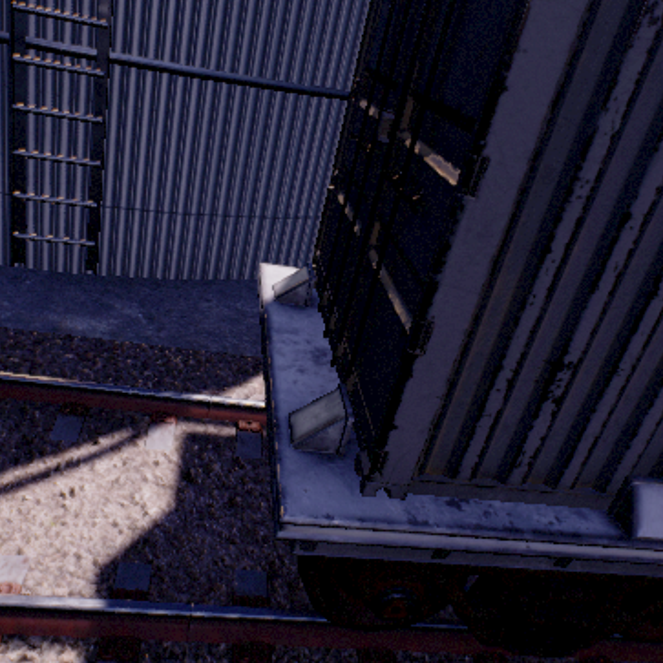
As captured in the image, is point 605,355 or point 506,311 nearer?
point 506,311

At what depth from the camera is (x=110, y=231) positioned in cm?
745

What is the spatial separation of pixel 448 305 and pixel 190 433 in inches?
135

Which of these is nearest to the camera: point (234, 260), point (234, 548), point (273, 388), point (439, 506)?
point (439, 506)

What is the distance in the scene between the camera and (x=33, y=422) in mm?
4865

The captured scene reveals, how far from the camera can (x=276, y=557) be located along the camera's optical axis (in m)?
4.31

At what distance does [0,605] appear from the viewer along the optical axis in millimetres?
3314

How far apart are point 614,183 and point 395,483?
1.65 metres

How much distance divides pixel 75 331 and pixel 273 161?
11.2 feet

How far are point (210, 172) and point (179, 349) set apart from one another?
2.51 meters

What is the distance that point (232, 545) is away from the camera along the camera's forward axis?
4.32m

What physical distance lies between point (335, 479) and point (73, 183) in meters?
5.75

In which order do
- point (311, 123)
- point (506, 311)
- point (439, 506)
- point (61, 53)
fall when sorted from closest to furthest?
1. point (506, 311)
2. point (439, 506)
3. point (61, 53)
4. point (311, 123)

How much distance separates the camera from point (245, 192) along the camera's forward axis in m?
7.89

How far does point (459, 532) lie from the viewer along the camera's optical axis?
2900 millimetres

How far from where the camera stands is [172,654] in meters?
3.53

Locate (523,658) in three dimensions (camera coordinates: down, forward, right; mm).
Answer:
(2135, 4106, 1247)

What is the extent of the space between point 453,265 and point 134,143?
5.85 metres

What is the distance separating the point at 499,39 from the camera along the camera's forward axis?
2.15m

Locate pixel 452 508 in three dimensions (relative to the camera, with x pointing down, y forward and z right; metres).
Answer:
(0.87, 3.01, 0.59)

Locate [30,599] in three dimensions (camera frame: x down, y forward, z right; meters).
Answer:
(1.52, 3.37, -1.73)

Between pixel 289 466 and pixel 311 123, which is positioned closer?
pixel 289 466

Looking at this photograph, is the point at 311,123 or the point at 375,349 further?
the point at 311,123
